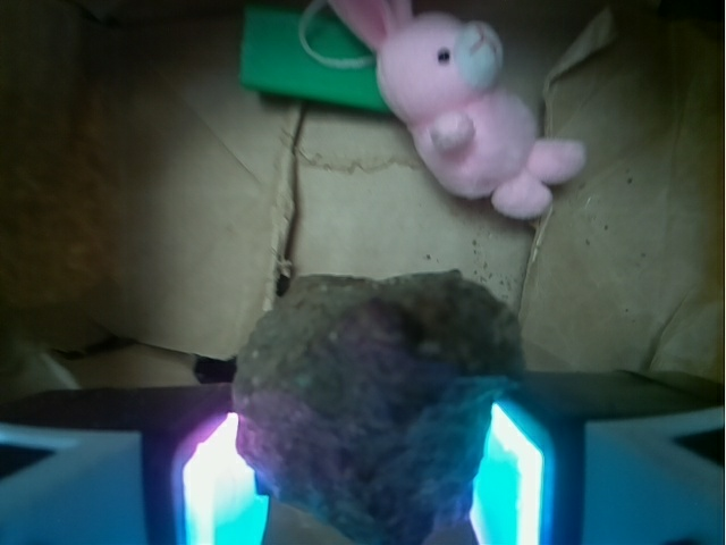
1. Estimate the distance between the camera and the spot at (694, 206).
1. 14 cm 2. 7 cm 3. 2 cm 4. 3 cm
1
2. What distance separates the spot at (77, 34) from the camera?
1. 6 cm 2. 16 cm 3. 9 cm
2
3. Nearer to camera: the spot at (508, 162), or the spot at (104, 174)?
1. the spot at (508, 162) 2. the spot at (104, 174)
1
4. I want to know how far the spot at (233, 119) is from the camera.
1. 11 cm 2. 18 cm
2
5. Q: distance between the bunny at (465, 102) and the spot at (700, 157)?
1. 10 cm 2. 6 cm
1
